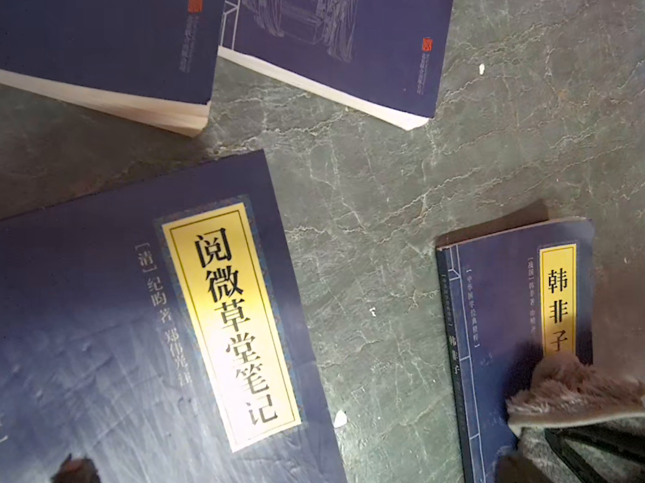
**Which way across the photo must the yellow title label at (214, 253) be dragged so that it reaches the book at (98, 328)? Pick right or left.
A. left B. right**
A

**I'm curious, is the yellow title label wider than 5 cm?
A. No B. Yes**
A

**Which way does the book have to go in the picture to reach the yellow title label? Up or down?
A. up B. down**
A

